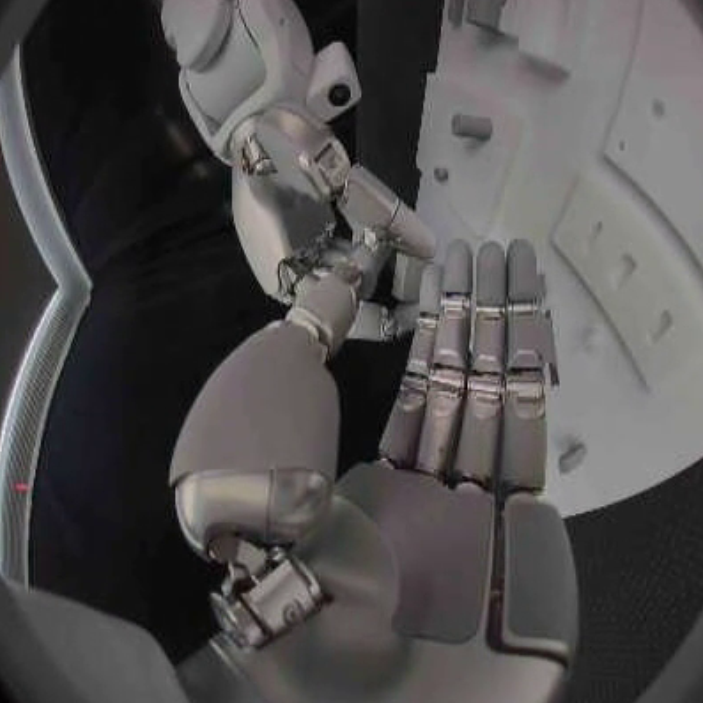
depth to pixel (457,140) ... 8in
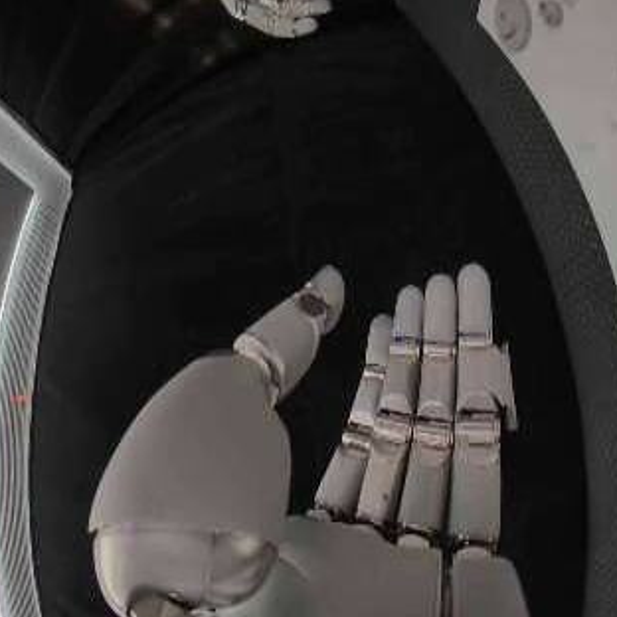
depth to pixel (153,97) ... 49in
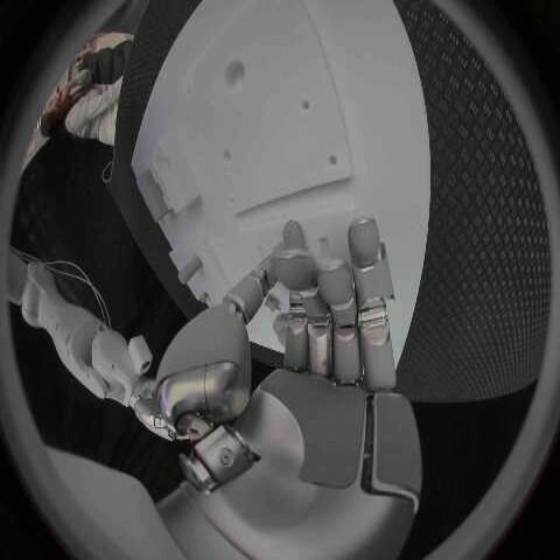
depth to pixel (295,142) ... 3in
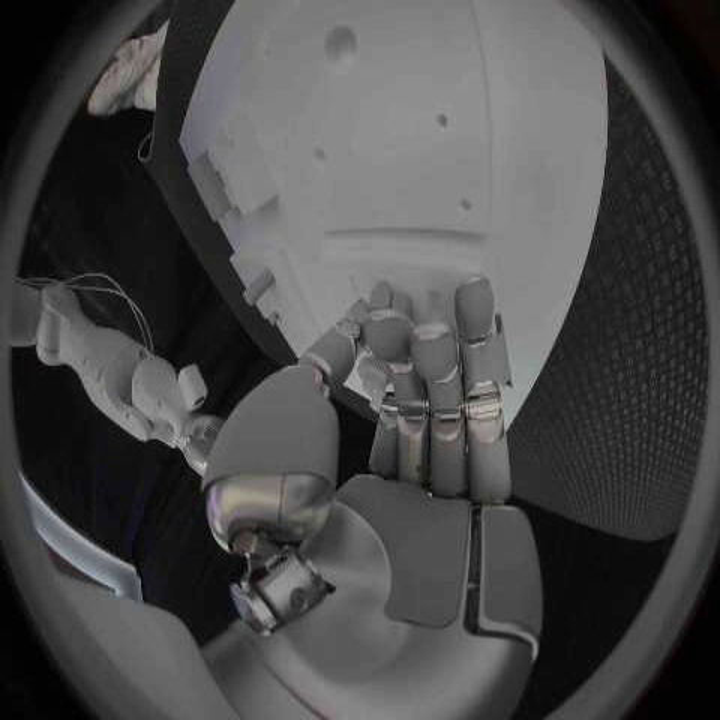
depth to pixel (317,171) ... 4in
